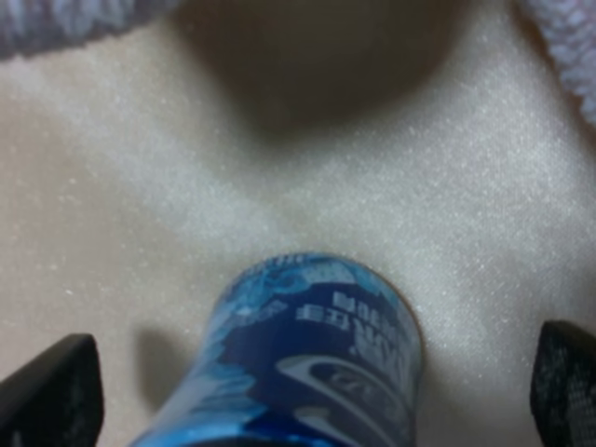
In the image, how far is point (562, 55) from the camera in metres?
0.068

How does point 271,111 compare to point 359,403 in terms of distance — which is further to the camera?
point 271,111

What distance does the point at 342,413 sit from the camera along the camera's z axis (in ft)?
0.269

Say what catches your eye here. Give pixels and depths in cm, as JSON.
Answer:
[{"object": "jar", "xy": [317, 373], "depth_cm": 8.7}]

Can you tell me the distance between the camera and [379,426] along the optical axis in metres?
0.081

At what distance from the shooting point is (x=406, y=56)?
10.9 centimetres

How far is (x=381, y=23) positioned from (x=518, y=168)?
3.9 cm

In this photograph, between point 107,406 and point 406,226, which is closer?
point 406,226

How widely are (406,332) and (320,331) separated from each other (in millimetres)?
29

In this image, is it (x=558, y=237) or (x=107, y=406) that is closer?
(x=558, y=237)

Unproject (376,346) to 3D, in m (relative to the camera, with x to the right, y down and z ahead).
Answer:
(0.015, 0.022, 0.103)

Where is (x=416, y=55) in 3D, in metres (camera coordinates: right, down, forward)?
(0.023, -0.033, 0.108)

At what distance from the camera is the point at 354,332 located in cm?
10.1

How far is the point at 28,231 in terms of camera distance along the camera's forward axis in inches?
5.19

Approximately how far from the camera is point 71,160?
0.125 metres

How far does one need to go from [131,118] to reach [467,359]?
0.091m

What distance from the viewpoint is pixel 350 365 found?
0.093 metres
